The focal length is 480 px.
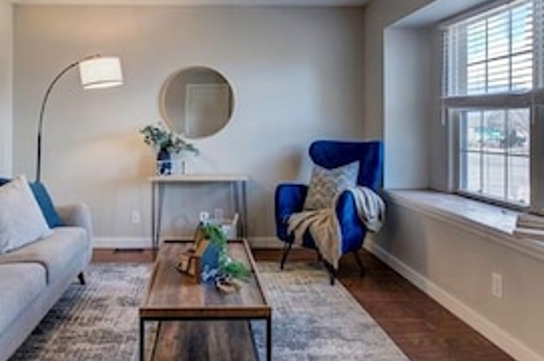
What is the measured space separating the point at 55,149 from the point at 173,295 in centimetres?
290

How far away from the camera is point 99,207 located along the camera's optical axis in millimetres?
4592

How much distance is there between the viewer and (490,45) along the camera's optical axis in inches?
136

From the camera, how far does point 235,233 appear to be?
185 inches

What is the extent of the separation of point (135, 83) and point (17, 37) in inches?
47.6

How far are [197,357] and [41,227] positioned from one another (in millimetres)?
1367

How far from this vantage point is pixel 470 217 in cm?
306

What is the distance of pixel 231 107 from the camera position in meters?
4.64

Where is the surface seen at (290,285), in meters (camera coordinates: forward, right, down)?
(3.63, 0.11, 0.72)

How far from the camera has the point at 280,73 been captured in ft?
15.2

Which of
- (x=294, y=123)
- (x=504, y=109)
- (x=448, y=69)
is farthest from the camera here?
(x=294, y=123)

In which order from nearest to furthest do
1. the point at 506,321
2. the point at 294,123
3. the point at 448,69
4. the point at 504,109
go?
the point at 506,321
the point at 504,109
the point at 448,69
the point at 294,123

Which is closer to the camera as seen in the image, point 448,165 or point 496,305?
point 496,305

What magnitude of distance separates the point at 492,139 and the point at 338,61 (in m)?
1.70

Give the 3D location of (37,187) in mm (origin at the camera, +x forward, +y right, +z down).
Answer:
(3334, -1685, 30)

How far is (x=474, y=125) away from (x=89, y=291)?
3073 mm

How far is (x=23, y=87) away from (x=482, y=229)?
4.02 meters

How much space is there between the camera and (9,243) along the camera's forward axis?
2.75 metres

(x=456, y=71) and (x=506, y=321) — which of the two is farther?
(x=456, y=71)

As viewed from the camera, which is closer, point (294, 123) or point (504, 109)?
point (504, 109)

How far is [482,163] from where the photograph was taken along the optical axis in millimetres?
3695

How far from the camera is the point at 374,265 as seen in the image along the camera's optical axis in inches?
167

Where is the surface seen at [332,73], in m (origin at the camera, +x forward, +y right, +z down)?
(4.70, 0.57, -1.09)
